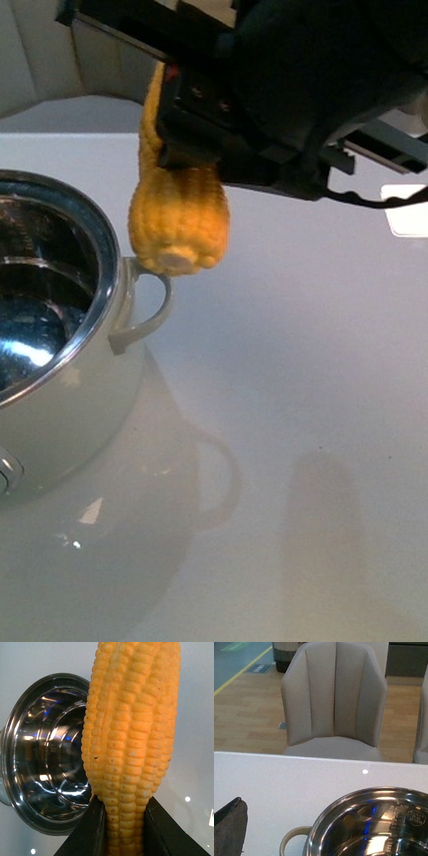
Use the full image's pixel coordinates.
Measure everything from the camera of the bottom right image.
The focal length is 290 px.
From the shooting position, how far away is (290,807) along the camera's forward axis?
0.63 metres

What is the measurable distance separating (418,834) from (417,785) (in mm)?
280

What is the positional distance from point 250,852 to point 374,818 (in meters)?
0.24

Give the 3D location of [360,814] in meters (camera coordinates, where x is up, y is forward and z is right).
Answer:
(-0.098, 0.426, 0.059)

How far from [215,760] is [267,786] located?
19.0cm

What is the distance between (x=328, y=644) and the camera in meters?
1.33

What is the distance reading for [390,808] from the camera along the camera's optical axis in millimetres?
431

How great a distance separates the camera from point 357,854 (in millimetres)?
436

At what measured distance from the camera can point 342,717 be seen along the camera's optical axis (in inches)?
56.49

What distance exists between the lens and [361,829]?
1.428 ft

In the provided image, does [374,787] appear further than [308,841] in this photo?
Yes

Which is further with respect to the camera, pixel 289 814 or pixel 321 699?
pixel 321 699

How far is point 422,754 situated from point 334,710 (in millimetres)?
473

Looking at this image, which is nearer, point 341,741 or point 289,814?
point 289,814

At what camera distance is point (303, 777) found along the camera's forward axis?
72.1cm

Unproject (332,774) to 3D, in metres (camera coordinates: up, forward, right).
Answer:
(-0.064, 0.730, 0.030)

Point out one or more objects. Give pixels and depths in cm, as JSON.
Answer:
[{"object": "pot", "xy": [396, 792], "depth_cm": 43.3}]

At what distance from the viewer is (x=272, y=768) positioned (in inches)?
29.75
